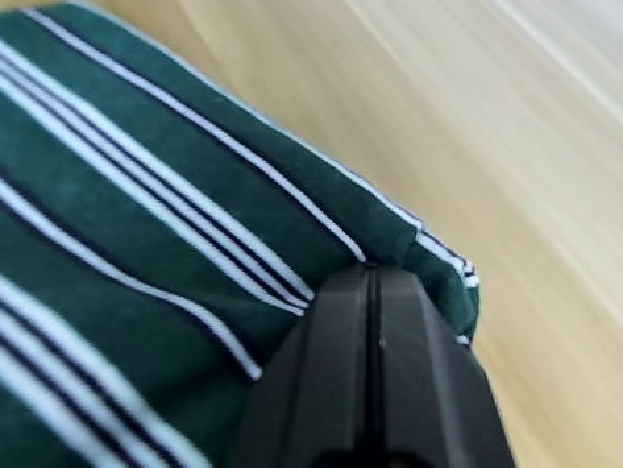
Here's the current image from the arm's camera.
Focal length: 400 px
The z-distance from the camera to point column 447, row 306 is 4.0 in.
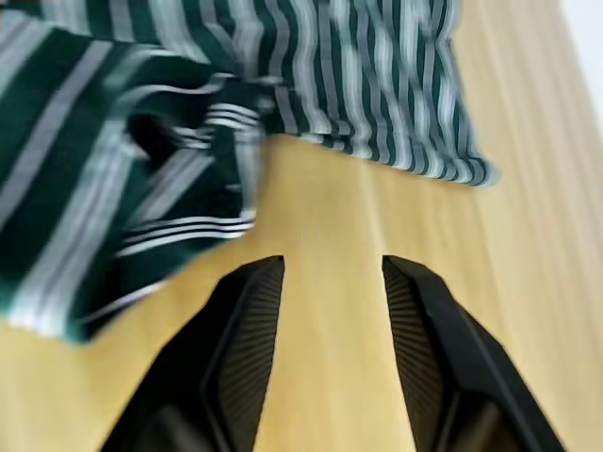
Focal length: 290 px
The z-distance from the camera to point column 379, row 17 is 9.5 in.
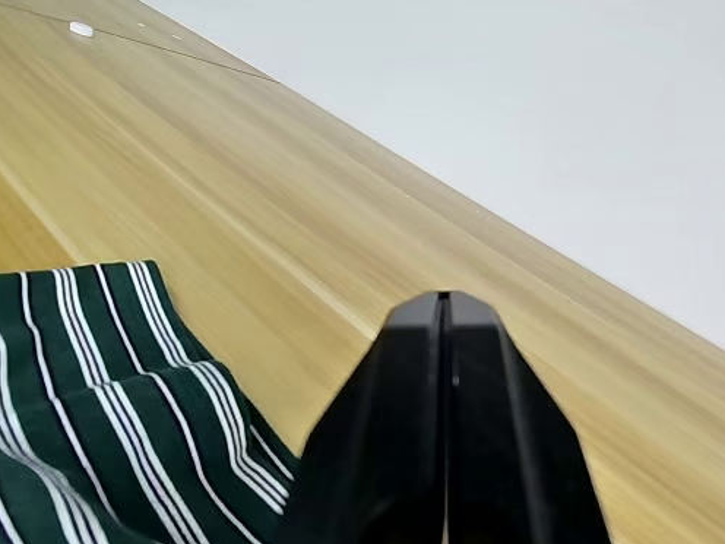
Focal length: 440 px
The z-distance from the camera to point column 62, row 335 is 8.5 in.
